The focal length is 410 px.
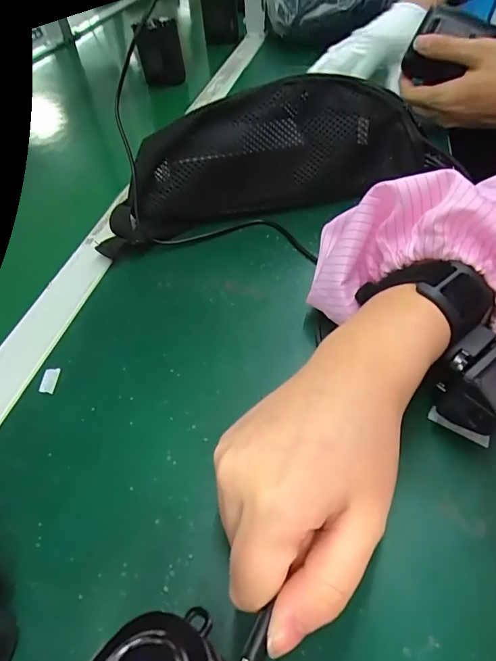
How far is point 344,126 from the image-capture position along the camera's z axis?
0.365 m

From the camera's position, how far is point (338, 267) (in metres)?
0.261

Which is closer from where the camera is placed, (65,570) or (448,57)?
(65,570)

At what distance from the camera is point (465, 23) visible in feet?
1.435

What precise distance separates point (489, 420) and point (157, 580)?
180 millimetres

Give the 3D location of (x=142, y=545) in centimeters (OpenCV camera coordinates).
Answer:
(-5.3, 10.8, 20.7)

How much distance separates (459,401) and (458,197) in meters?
0.109

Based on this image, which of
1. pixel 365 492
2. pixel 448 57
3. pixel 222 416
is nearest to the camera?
pixel 365 492

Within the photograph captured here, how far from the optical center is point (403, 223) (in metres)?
0.253

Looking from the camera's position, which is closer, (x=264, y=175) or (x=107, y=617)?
(x=107, y=617)

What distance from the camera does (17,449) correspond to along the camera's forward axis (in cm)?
24.7

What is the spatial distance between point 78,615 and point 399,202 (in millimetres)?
274

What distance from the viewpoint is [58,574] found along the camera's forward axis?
0.202 m

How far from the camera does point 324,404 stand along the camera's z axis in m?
0.171

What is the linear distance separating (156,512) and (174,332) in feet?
0.424

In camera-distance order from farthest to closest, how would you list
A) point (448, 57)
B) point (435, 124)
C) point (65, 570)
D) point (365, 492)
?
1. point (435, 124)
2. point (448, 57)
3. point (65, 570)
4. point (365, 492)

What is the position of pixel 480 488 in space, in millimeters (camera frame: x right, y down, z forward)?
(124, 84, 219)

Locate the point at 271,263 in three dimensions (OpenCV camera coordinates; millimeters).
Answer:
(20, -57, 349)

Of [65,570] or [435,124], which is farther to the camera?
[435,124]

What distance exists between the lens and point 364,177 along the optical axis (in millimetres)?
393

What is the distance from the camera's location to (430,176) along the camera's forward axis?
0.785 feet

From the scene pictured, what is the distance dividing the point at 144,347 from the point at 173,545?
0.136 m

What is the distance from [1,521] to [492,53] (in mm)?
552
